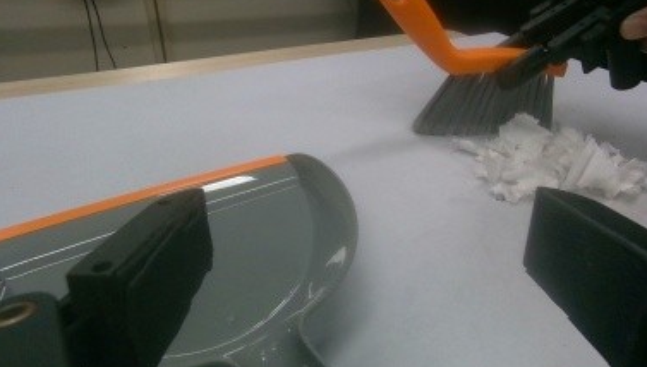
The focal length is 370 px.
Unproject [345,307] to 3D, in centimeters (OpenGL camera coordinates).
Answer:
(1.1, -6.3, -18.8)

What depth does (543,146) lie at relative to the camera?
0.32 metres

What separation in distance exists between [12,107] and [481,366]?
392 mm

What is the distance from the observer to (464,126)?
345mm

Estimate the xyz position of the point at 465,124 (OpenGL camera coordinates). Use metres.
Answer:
(0.133, 0.055, -0.345)

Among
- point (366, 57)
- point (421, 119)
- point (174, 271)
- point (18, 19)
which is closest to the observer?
point (174, 271)

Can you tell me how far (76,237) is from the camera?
204 millimetres

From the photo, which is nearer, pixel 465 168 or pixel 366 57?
pixel 465 168

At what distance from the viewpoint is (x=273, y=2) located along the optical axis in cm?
153.9

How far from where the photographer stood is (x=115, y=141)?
29.0 cm

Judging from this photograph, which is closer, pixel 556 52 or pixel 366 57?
pixel 556 52

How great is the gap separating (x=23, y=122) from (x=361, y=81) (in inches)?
12.43

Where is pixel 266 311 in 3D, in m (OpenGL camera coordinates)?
(-0.028, -0.063, -0.183)

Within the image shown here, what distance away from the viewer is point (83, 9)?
1169 millimetres

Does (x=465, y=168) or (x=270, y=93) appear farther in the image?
(x=270, y=93)

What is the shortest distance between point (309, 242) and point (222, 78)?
0.25 m

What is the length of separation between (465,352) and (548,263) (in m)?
0.11

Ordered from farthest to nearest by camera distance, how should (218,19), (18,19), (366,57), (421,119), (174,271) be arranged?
(218,19) → (18,19) → (366,57) → (421,119) → (174,271)

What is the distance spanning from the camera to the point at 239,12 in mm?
1490

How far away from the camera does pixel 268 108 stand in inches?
13.87

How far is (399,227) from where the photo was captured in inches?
9.39

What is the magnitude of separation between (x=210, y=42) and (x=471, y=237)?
4.889ft

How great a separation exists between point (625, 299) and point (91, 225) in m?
0.23
